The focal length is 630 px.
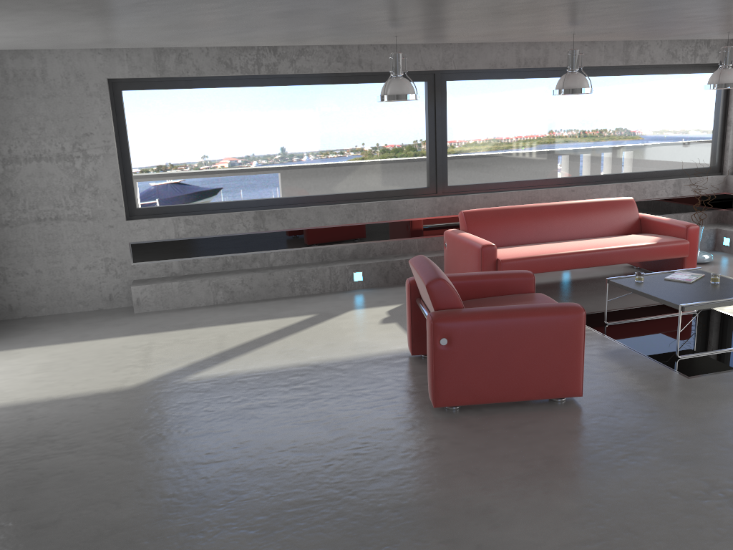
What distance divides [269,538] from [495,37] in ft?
16.5

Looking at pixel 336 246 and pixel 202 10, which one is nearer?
pixel 202 10

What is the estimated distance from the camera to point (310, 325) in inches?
244

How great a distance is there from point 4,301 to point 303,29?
174 inches

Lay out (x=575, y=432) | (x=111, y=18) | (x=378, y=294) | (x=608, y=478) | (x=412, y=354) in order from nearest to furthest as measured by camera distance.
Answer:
(x=608, y=478) < (x=575, y=432) < (x=111, y=18) < (x=412, y=354) < (x=378, y=294)

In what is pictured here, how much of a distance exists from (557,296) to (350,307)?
221cm

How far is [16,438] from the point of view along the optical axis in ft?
13.6

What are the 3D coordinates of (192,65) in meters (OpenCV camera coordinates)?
(-1.86, -2.24, 6.78)

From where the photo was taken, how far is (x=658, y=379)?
4.59 meters

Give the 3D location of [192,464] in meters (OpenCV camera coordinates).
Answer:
(-1.02, 1.11, 3.72)

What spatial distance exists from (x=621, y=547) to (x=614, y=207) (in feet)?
17.8

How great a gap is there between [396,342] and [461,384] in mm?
1484

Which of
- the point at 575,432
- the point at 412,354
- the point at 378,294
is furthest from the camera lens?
the point at 378,294

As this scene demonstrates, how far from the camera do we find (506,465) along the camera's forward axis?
3559 millimetres

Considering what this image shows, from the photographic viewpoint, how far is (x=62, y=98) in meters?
6.53

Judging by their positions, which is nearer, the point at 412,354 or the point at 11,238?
the point at 412,354

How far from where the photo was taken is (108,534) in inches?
122

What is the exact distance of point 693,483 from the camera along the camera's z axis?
331 cm

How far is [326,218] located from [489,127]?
236 centimetres

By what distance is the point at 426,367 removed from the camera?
5024mm

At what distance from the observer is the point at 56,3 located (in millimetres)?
3653

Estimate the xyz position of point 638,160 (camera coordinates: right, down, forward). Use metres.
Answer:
(3.67, -1.54, 8.57)

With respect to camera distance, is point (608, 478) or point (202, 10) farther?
point (202, 10)
